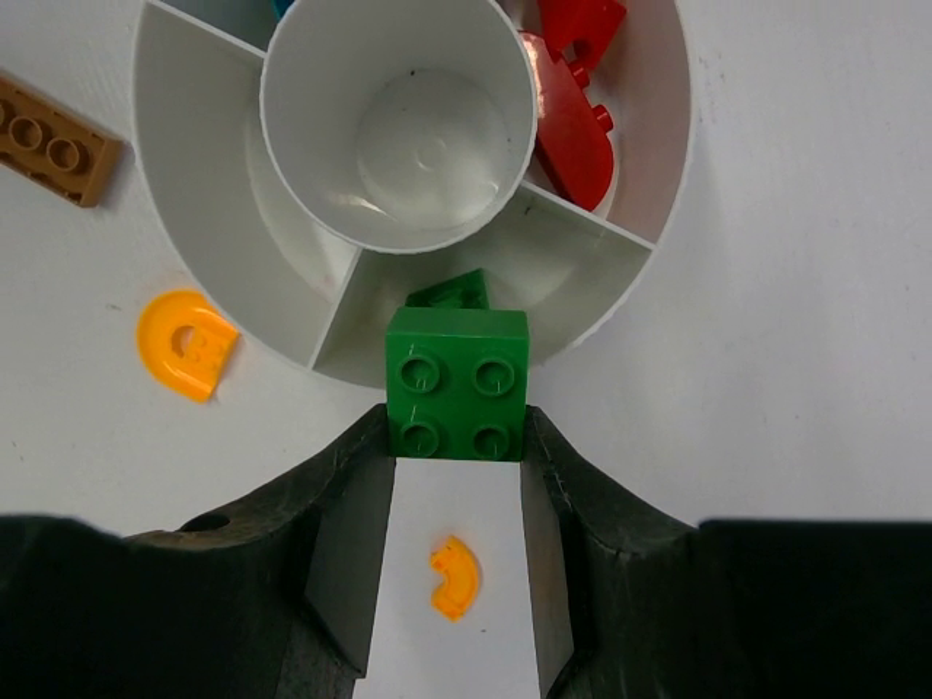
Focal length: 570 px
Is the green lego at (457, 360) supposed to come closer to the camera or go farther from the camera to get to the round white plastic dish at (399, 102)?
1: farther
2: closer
1
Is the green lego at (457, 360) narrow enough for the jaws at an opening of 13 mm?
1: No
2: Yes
1
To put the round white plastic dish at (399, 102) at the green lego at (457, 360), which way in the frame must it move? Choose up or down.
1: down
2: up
1
